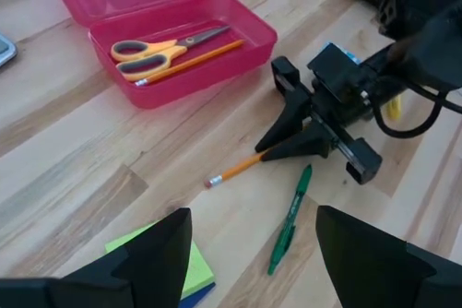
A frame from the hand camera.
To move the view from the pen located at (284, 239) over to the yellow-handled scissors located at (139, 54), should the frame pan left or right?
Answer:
left
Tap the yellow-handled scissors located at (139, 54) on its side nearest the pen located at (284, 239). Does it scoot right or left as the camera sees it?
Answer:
left
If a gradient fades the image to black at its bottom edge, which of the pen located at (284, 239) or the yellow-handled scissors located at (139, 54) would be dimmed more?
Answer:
the pen
